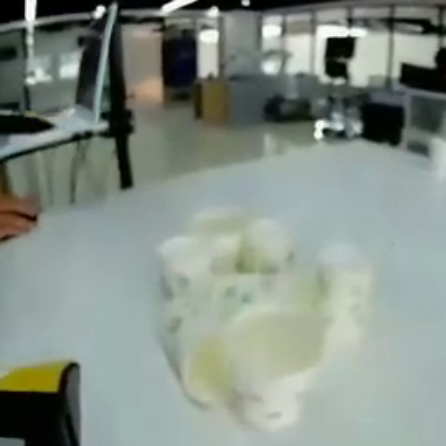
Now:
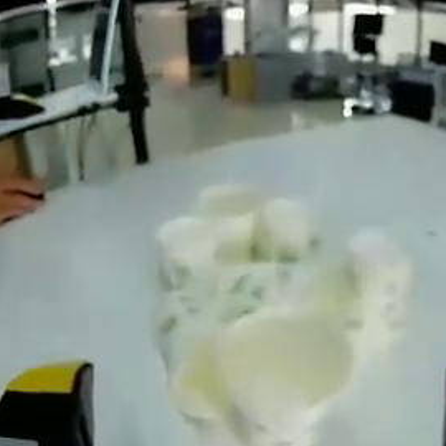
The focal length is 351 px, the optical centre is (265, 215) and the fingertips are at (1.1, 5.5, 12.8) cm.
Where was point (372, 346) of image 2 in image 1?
[343, 338]
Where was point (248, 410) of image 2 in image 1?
[243, 389]
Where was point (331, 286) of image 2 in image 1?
[306, 292]
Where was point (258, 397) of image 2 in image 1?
[252, 376]
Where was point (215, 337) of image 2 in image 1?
[215, 334]
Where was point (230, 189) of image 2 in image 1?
[219, 211]
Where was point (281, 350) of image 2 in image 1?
[271, 337]
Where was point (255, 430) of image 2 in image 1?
[250, 403]
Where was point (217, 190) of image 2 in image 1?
[208, 213]
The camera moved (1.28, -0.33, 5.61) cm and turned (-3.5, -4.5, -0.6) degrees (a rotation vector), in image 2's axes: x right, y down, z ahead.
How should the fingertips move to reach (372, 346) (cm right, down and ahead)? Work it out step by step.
Same point in image 1: (343, 338)
Lens distortion: too large to triangulate
Depth ≈ 26.3 cm
Right of the camera ≈ 8.7 cm
Down from the camera ≈ 10.6 cm
From the fingertips = (right, down, depth) - fingertips = (8.7, 10.6, 26.3) - (1.1, 5.5, 12.8) = (7.6, 5.1, 13.5) cm
If I closed now, would that point be between the fingertips? no
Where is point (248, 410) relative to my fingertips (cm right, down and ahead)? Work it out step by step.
Same point in image 1: (243, 389)
Lens distortion: too large to triangulate
Depth ≈ 15.8 cm
Right of the camera ≈ -0.9 cm
Down from the camera ≈ 9.9 cm
From the fingertips = (right, down, depth) - fingertips = (-0.9, 9.9, 15.8) - (1.1, 5.5, 12.8) = (-2.0, 4.4, 3.0) cm
If I closed now, would that point be between the fingertips? no
